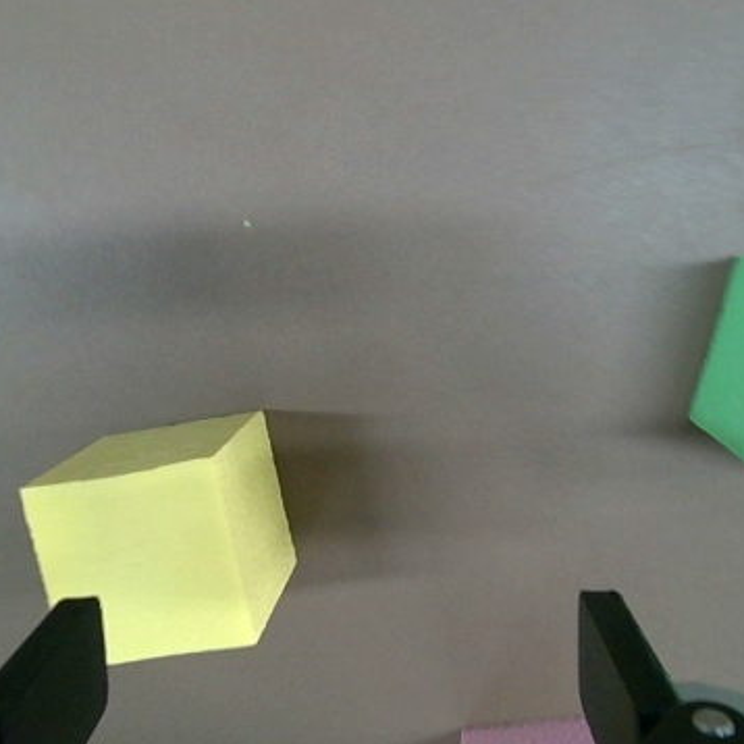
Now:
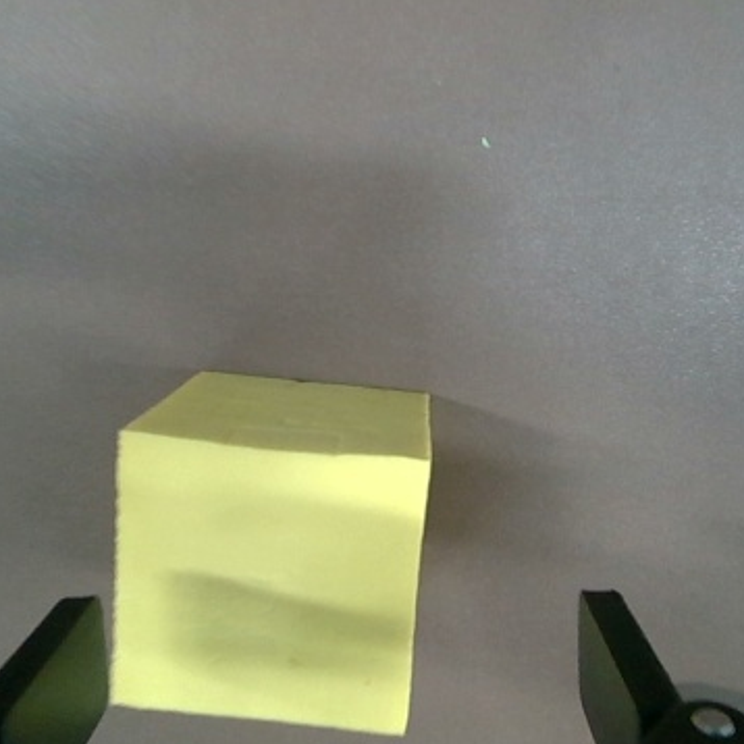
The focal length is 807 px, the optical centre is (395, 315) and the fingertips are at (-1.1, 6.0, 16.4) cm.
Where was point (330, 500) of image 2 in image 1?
[161, 502]
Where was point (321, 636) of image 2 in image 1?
[183, 593]
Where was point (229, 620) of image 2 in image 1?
[122, 597]
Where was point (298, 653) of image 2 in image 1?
[171, 607]
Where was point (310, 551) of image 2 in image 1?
[158, 538]
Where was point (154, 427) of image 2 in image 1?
[45, 481]
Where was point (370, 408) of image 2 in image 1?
[203, 431]
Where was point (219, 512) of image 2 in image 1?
[95, 527]
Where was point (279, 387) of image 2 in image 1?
[152, 433]
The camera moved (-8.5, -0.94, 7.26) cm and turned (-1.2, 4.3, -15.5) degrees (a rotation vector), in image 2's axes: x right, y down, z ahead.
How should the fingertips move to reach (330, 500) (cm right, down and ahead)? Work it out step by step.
Match in image 1: (161, 502)
Lens distortion: small
Without the rotation = (161, 502) rotated by (1.2, -4.3, 15.5) degrees = (55, 410)
Disparity in x = 55 - 330 = -275 px
Pixels from centre = 55 - 395 = -340 px
Depth = (focal length * move right - pixels from centre * move ahead) / disparity = (807 * (-8.5) - (-340) * 7.26) / (-275) = (-6859.5 - (-2468.4)) / (-275) = -4391.1 / (-275) = 16.0 cm
Right of the camera = (x - centre x) * depth / focal length = (330 - 395) * 16.0 / 807 = -1.3 cm
Down from the camera = (y - centre y) * depth / focal length = (500 - 315) * 16.0 / 807 = 3.7 cm
From the fingertips = (right, down, depth) - fingertips = (-1.3, 3.7, 16.0) - (-1.1, 6.0, 16.4) = (-0.2, -2.3, -0.4) cm
Between the fingers? no
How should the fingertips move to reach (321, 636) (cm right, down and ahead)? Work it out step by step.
Match in image 1: (183, 593)
Lens distortion: small
Without the rotation = (183, 593) rotated by (1.2, -4.3, 15.5) degrees = (53, 505)
Disparity in x = 53 - 321 = -268 px
Pixels from centre = 53 - 395 = -342 px
Depth = (focal length * move right - pixels from centre * move ahead) / disparity = (807 * (-8.5) - (-342) * 7.26) / (-268) = (-6859.5 - (-2482.92)) / (-268) = -4376.58 / (-268) = 16.3 cm
Right of the camera = (x - centre x) * depth / focal length = (321 - 395) * 16.3 / 807 = -1.5 cm
Down from the camera = (y - centre y) * depth / focal length = (636 - 315) * 16.3 / 807 = 6.5 cm
From the fingertips = (right, down, depth) - fingertips = (-1.5, 6.5, 16.3) - (-1.1, 6.0, 16.4) = (-0.4, 0.5, -0.1) cm
Between the fingers? yes
